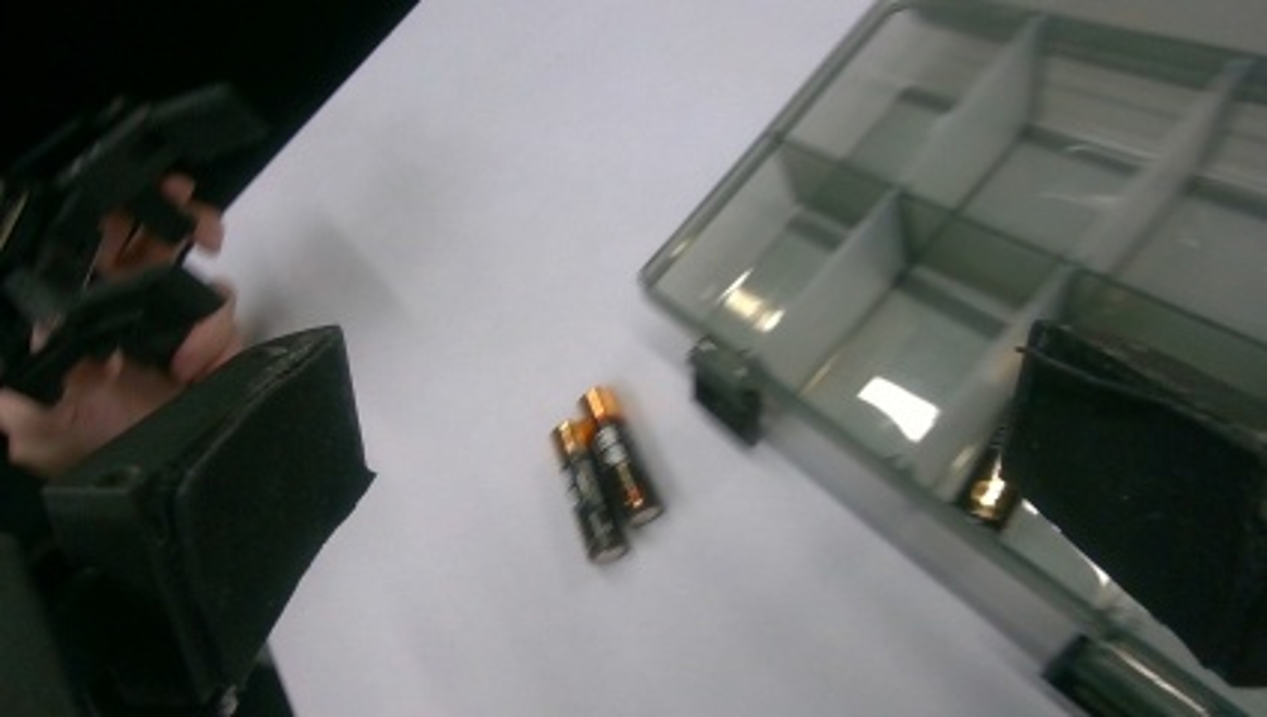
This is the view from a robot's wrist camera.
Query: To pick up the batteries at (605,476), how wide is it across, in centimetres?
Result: About 2.6 centimetres
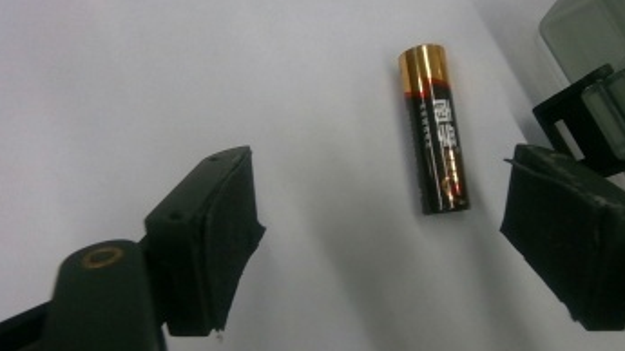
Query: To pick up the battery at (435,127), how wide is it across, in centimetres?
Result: About 1.2 centimetres
